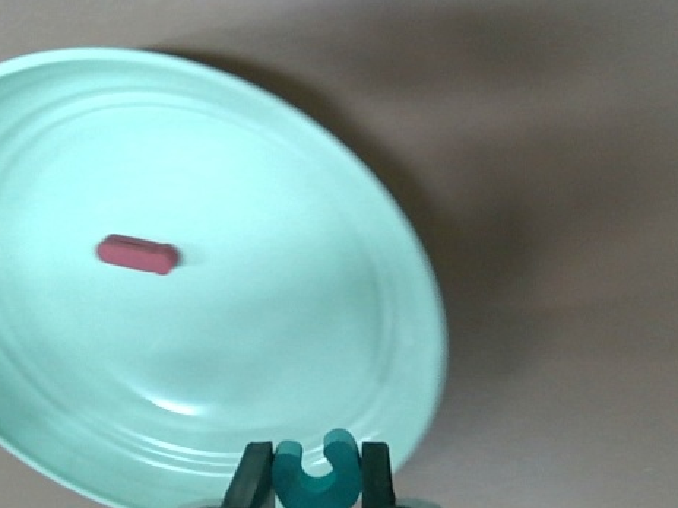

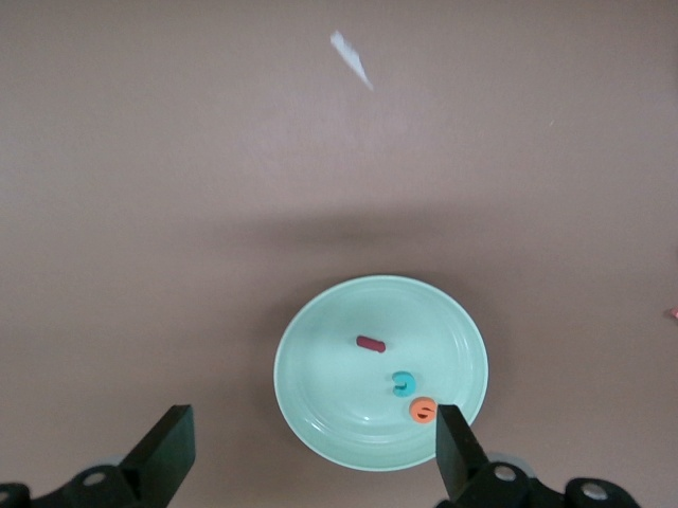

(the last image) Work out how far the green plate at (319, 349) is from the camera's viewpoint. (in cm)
The green plate at (319, 349) is at a depth of 39.3 cm.

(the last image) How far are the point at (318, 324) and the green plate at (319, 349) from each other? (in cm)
The Euclidean distance from the point at (318, 324) to the green plate at (319, 349) measures 2.7 cm.

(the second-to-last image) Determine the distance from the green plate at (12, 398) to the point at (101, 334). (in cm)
The segment joining the green plate at (12, 398) and the point at (101, 334) has a length of 4.8 cm.

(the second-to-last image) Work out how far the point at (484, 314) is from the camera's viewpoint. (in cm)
Measured from the camera, the point at (484, 314) is 20.4 cm away.

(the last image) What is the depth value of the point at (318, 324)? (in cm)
The point at (318, 324) appears at a camera distance of 38.5 cm.

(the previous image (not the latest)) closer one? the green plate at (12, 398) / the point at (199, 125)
Depth-wise, of the green plate at (12, 398) and the point at (199, 125), the nearer is the point at (199, 125).

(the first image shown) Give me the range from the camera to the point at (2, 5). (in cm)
The depth at the point at (2, 5) is 17.8 cm.

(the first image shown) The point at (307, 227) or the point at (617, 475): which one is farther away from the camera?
Of the pair the point at (307, 227) and the point at (617, 475), the one farther out is the point at (617, 475).

